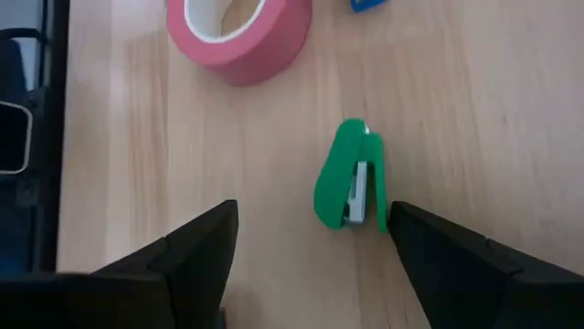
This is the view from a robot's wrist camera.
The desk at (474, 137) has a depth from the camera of 93 millimeters.
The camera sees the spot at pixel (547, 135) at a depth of 86 millimeters.
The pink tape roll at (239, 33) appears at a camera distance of 105 millimeters.
